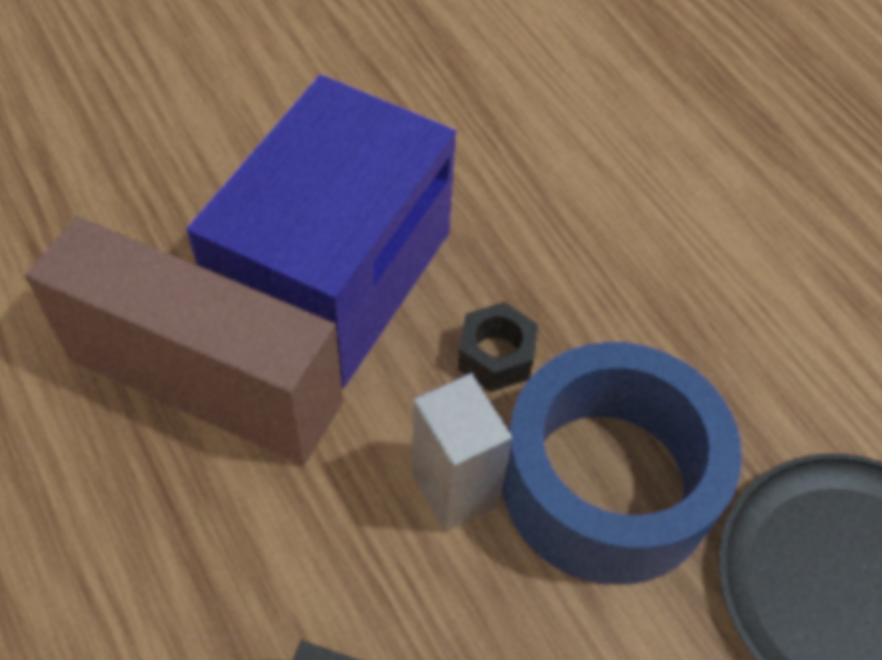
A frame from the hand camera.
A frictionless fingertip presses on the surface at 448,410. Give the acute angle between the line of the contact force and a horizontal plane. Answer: 90°
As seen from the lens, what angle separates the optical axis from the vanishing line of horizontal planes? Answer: 56°
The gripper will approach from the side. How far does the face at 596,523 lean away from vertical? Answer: 90°
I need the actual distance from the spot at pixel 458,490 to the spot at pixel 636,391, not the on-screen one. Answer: 0.108 meters
